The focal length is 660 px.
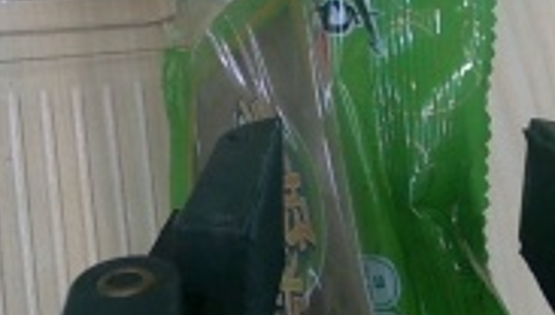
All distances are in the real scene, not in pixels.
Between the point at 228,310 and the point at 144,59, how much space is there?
0.587ft

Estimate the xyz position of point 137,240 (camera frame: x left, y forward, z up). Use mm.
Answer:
(47, 237, -29)

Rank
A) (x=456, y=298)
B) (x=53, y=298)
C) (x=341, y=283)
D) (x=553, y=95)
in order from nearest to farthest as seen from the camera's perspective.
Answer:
(x=456, y=298), (x=341, y=283), (x=53, y=298), (x=553, y=95)

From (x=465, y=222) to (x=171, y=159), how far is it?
0.136m

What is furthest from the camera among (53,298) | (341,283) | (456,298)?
(53,298)

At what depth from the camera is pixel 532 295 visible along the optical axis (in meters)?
0.256

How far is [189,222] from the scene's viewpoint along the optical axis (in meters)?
0.075

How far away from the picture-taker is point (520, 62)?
0.263m

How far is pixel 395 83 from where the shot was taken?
0.112 m

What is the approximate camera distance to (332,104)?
0.116 metres

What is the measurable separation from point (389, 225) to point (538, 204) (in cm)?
2.7

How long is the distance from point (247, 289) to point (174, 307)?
1.1cm

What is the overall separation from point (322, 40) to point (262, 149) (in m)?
0.031

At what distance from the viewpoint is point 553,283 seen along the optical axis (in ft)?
0.289

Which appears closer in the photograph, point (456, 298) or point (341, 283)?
point (456, 298)

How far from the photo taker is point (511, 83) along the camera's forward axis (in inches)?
10.29

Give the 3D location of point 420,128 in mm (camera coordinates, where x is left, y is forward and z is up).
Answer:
(-24, 110, 5)

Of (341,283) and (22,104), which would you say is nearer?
(341,283)

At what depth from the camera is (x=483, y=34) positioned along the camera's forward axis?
109 millimetres

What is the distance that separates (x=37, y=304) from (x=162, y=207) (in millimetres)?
51

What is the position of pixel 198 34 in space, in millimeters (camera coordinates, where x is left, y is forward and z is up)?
(28, 244, 45)

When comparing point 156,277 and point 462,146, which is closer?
point 156,277

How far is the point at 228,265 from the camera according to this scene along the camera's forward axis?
7.4 centimetres
